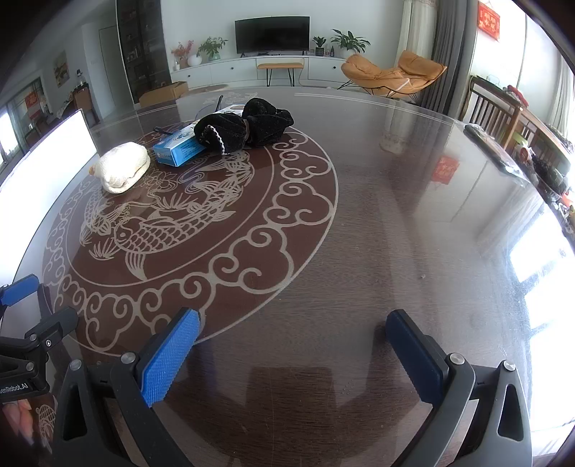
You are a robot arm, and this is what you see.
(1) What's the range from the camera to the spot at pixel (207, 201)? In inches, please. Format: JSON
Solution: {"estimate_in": 6.7}
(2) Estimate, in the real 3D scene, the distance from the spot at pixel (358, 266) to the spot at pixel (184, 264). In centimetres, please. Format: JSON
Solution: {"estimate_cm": 11.4}
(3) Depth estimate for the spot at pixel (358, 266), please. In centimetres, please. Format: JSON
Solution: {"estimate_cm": 13.5}
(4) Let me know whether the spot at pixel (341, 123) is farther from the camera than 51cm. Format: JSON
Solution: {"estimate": false}
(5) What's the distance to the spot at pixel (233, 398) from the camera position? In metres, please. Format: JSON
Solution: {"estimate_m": 0.089}
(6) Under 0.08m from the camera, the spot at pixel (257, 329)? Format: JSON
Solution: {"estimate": false}
